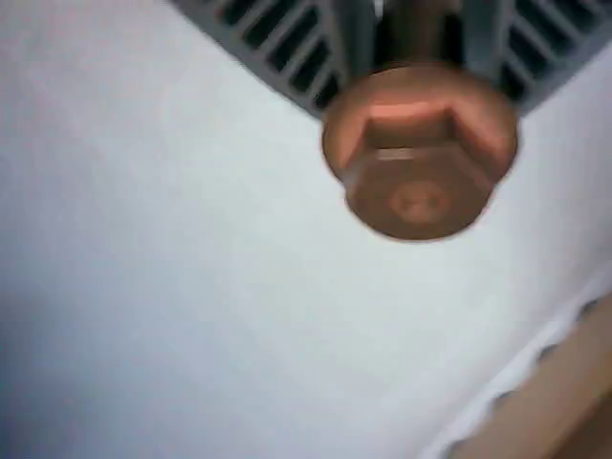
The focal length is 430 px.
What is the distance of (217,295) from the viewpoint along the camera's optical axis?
9.03 inches

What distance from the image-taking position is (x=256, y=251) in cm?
22.2

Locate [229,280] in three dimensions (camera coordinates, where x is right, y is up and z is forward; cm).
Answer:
(-3.4, -3.0, 22.7)

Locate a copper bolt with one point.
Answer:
(418, 167)

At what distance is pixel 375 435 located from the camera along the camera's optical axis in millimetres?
236

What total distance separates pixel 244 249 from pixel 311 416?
100mm

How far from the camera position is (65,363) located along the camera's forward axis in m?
0.246

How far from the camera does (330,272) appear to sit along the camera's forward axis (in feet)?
0.723

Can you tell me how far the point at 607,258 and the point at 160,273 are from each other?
219mm

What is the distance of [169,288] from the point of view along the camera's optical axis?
231 millimetres

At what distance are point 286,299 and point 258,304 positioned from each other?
15 millimetres

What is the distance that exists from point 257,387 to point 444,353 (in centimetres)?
10.0

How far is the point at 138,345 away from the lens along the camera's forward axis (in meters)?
0.240

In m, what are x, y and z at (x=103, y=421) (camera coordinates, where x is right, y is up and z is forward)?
(-0.110, -0.113, 0.251)

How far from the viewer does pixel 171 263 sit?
0.228 meters
